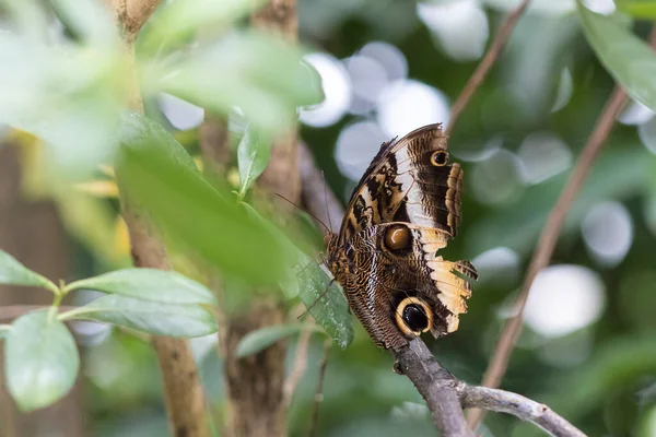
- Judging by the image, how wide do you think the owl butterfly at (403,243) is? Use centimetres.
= 4.6
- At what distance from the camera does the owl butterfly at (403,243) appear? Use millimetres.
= 342
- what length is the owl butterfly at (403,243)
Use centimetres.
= 6.8
